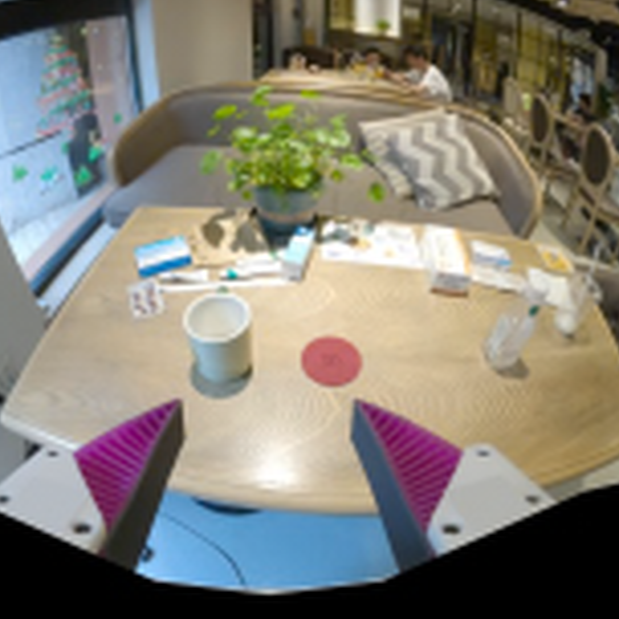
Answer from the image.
Which of the point at (409, 274) and the wooden table at pixel (283, 425) is at the greater distance from the camera?
A. the wooden table at pixel (283, 425) B. the point at (409, 274)
B
Tell me: the blue seat at pixel (254, 543) or the red round coaster at pixel (331, 356), which is nearer the camera?
A. the blue seat B. the red round coaster
B
The blue seat at pixel (254, 543) and the wooden table at pixel (283, 425): distance?
A. 73.0 cm B. 112.2 cm
A
How far off is the potted green plant at pixel (287, 160) from whoever took this picture?
A. 60.5 cm B. 89.7 cm
A
what's the gap in depth from the point at (364, 266) to the point at (494, 177)
A. 34.8 cm B. 68.0 cm C. 132.9 cm D. 260.0 cm
B
Which is farther out, the point at (177, 10) or the point at (54, 197)?
A. the point at (177, 10) B. the point at (54, 197)
A
Which of these is closer to the viewer: the point at (376, 10) or the point at (95, 242)?
A. the point at (95, 242) B. the point at (376, 10)
A
Please compute the straight-line distance between the red round coaster at pixel (331, 356) and the potted green plant at pixel (287, 160).
A. 35.3 cm B. 9.7 cm C. 14.9 cm D. 23.0 cm
A
